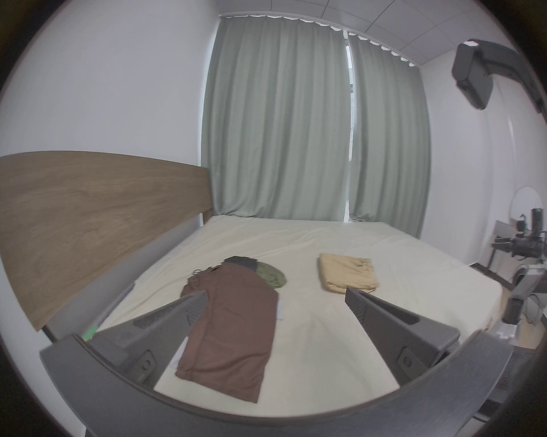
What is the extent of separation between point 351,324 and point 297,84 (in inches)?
71.14

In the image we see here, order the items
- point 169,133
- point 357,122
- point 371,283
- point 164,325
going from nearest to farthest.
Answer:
point 164,325, point 371,283, point 169,133, point 357,122

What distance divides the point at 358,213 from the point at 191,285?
169.6 cm

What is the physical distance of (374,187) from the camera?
4.740 ft

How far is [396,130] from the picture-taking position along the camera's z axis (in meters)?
1.272

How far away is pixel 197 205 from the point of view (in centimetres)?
109.7

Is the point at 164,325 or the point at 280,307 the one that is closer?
the point at 164,325

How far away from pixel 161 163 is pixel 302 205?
4.105 feet

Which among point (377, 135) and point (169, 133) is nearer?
point (169, 133)

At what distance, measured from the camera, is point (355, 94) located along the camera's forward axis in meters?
1.178

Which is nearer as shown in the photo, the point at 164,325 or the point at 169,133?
the point at 164,325

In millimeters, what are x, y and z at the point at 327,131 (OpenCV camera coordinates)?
(539, -881, 1293)

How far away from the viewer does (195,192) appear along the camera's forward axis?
105.4 cm

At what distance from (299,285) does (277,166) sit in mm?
1157

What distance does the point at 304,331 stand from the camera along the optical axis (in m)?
0.339

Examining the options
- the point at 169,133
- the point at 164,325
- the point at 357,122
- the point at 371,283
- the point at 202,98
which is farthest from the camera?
the point at 357,122

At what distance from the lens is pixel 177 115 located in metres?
0.783

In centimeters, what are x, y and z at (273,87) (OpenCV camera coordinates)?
(0.2, -128.8, 114.3)

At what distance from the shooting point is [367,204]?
1500 mm

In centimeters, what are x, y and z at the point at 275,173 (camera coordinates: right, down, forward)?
(1.8, -44.3, 141.5)

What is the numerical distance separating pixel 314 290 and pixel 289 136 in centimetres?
130.6

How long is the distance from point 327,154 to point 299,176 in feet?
1.193

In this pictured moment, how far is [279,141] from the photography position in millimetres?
1313
